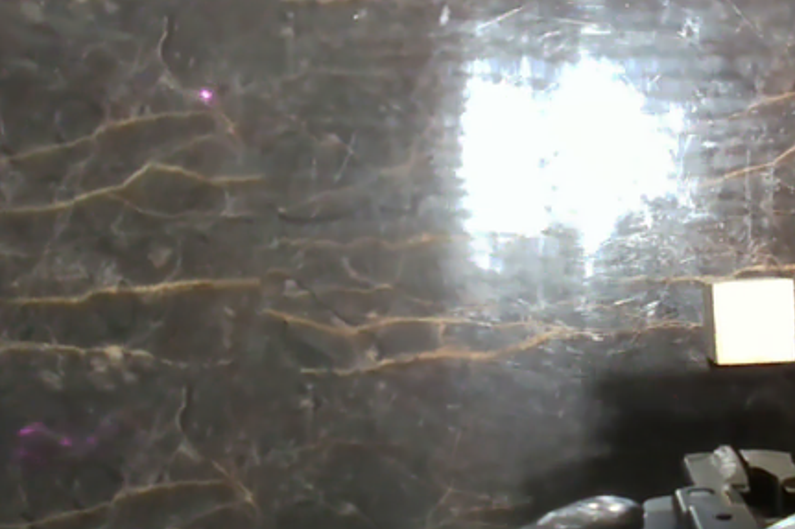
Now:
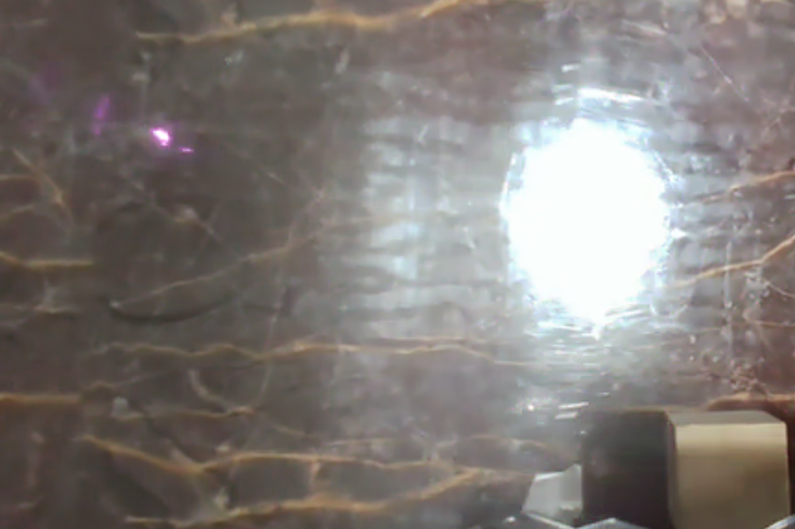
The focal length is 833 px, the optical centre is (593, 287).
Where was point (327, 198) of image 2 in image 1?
[439, 124]
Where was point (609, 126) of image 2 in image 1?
[653, 60]
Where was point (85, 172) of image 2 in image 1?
[251, 108]
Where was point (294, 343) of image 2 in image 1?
[421, 236]
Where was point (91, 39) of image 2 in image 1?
[247, 2]
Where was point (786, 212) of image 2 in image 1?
[792, 125]
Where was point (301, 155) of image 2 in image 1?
[417, 91]
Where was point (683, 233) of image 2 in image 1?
[712, 143]
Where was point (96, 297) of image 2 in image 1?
[267, 205]
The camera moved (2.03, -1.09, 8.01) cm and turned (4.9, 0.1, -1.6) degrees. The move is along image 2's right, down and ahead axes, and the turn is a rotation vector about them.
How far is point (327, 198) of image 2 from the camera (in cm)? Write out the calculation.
Same point in image 1: (439, 124)
Lens distortion: small
Without the rotation = (439, 124) rotated by (-4.9, -0.1, 1.6) degrees = (443, 193)
Shift in x = 443 - 327 = 116 px
Pixels from centre = 443 - 593 = -150 px
Depth = (focal length × move right - pixels from centre × move ahead) / shift = (833 × 2.03 - (-150) × 8.01) / 116 = (1690.99 - (-1201.5)) / 116 = 2892.49 / 116 = 24.9 cm
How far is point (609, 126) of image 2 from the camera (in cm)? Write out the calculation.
Same point in image 1: (653, 60)
Lens distortion: small
Without the rotation = (653, 60) rotated by (-4.9, -0.1, 1.6) degrees = (656, 137)
Shift in x = 656 - 609 = 47 px
Pixels from centre = 656 - 593 = 63 px
Depth = (focal length × move right - pixels from centre × move ahead) / shift = (833 × 2.03 - 63 × 8.01) / 47 = (1690.99 - 504.63) / 47 = 1186.36 / 47 = 25.2 cm
